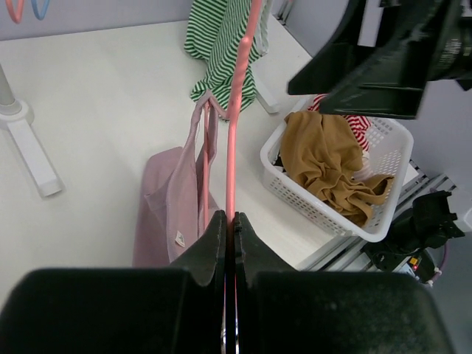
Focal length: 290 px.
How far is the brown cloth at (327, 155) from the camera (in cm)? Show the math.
Physical size ≈ 23.0 cm
Edges: (287, 126), (385, 197)
Size in pixels = √((385 - 287)² + (197 - 126)²) = 121 px
Distance from the camera = focal length · physical size / size in pixels = 290 · 23.0 / 121 = 55.1 cm
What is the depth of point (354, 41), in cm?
29.9
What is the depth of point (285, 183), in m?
0.49
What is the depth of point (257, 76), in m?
0.77
